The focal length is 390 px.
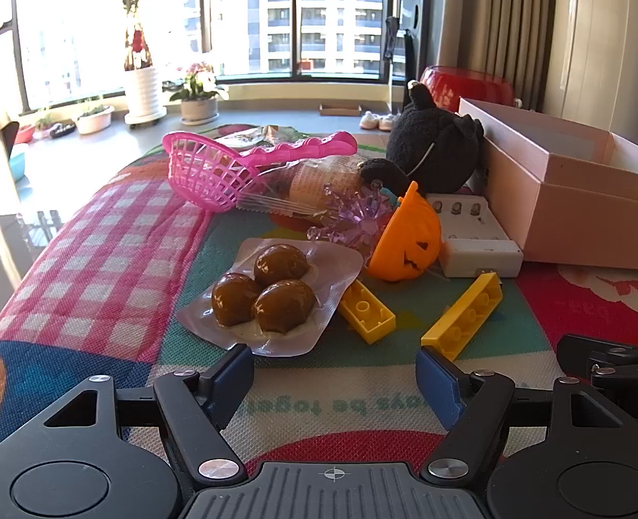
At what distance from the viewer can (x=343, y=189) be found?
22.6 centimetres

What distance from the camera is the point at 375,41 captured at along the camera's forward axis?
247.0 cm

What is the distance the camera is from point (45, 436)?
0.189ft

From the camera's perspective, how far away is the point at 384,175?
235 millimetres

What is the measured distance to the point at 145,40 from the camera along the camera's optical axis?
7.083 ft

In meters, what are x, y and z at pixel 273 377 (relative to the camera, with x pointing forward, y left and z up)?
(0.159, 0.019, -0.050)

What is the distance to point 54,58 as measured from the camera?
2.472m

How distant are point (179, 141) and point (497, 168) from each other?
0.216 m

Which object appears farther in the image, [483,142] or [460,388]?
[483,142]

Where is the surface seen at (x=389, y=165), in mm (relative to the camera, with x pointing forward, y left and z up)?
(233, -43, 58)

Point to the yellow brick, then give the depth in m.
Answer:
(462, 321), 0.169 m

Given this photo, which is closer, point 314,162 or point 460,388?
point 460,388

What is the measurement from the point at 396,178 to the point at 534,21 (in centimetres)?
100.8

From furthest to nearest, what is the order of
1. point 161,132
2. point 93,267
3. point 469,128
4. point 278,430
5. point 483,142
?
point 161,132, point 483,142, point 469,128, point 93,267, point 278,430

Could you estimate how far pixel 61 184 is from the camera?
1721 mm

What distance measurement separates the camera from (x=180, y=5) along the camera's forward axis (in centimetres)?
228.4

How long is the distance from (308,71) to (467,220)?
8.929ft

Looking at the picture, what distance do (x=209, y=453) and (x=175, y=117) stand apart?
9.288 ft
